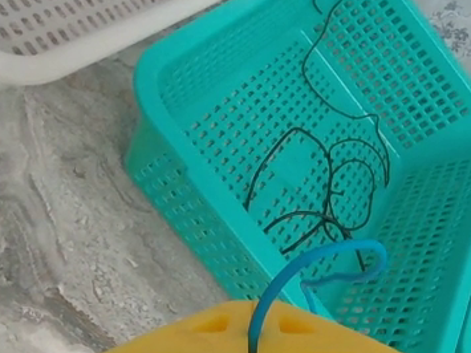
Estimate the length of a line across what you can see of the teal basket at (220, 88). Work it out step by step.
Physical span ≈ 26.2 cm
Opposite edges: (211, 10), (459, 332)
Apparent span = √((459 − 211)² + (332 − 10)²) = 406 px
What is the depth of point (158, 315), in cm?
33.1
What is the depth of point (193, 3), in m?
0.314
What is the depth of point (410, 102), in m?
0.544
